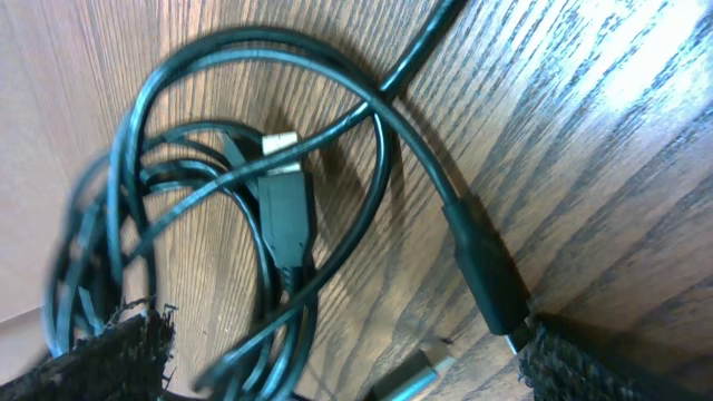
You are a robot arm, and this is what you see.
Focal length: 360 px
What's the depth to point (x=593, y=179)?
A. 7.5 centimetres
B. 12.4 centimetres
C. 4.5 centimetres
A

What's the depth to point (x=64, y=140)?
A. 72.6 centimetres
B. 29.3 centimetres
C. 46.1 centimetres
C

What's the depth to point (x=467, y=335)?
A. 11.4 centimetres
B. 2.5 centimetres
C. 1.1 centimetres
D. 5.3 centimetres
A

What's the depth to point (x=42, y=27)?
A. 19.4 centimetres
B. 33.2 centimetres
B

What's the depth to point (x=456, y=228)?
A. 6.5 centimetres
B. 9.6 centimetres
B

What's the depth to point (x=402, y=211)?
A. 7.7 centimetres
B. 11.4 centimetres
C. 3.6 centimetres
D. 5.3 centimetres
B

